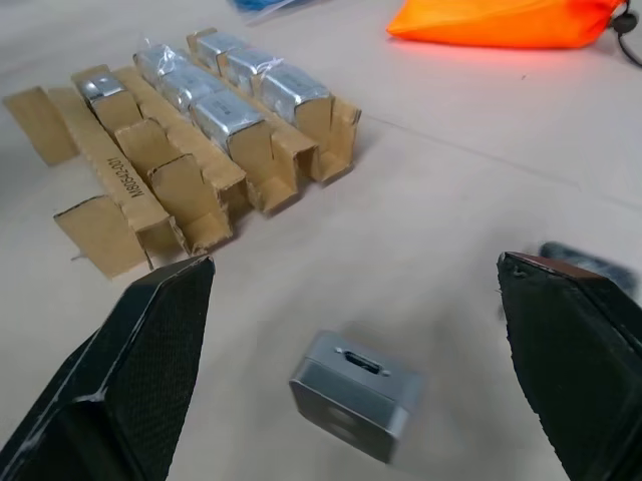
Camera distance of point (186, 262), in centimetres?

9.3 cm.

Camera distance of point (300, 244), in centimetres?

22.1 cm.

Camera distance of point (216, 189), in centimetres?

20.1 cm.

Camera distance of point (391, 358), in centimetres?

16.8 cm.

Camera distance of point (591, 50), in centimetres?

35.1 cm.

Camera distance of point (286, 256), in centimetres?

21.6 cm.

